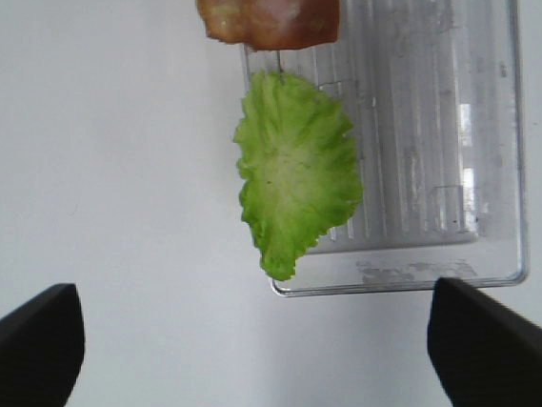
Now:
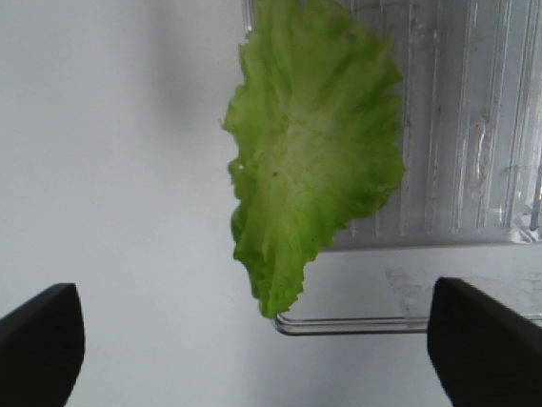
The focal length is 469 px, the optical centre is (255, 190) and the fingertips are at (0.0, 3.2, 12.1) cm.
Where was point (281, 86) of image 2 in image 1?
[271, 129]
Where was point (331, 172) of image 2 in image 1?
[311, 191]
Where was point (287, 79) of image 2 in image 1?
[275, 125]
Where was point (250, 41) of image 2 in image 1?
[248, 96]
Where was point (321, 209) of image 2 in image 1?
[306, 217]
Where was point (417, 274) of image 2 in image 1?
[378, 263]
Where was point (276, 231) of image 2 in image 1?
[271, 219]
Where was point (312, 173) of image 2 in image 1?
[298, 190]
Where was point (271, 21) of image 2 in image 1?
[262, 88]
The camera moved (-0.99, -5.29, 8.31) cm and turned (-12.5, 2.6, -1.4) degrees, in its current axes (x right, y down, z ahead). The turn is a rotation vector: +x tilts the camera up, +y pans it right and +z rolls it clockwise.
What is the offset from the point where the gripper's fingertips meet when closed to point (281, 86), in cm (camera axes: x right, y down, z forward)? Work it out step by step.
In image 1: (271, 129)
Lens distortion: small
Without the rotation = (271, 129) rotated by (12.5, -2.6, 1.4) degrees = (253, 20)
Shift in y = 20 - 86 = -66 px
Pixels from centre = 20 - 190 = -170 px
Depth = (focal length * move down - pixels from centre * move ahead) / shift = (469 * (-5.29) - (-170) * 8.31) / (-66) = (-2481.01 - (-1412.7)) / (-66) = -1068.31 / (-66) = 16.2 cm
Right of the camera = (x - centre x) * depth / focal length = (281 - 255) * 16.2 / 469 = 0.9 cm
Down from the camera = (y - centre y) * depth / focal length = (86 - 190) * 16.2 / 469 = -3.6 cm
From the fingertips = (right, down, depth) - fingertips = (0.9, -3.6, 16.2) - (0.0, 3.2, 12.1) = (0.9, -6.8, 4.1) cm
Between the fingers? no
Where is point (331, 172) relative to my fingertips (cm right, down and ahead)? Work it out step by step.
In image 1: (311, 191)
Lens distortion: small
Without the rotation = (311, 191) rotated by (12.5, -2.6, 1.4) degrees = (292, 88)
Shift in y = 88 - 172 = -84 px
Pixels from centre = 88 - 190 = -102 px
Depth = (focal length * move down - pixels from centre * move ahead) / shift = (469 * (-5.29) - (-102) * 8.31) / (-84) = (-2481.01 - (-847.62)) / (-84) = -1633.39 / (-84) = 19.4 cm
Right of the camera = (x - centre x) * depth / focal length = (331 - 255) * 19.4 / 469 = 3.1 cm
Down from the camera = (y - centre y) * depth / focal length = (172 - 190) * 19.4 / 469 = -0.7 cm
From the fingertips = (right, down, depth) - fingertips = (3.1, -0.7, 19.4) - (0.0, 3.2, 12.1) = (3.1, -3.9, 7.3) cm
Between the fingers? no
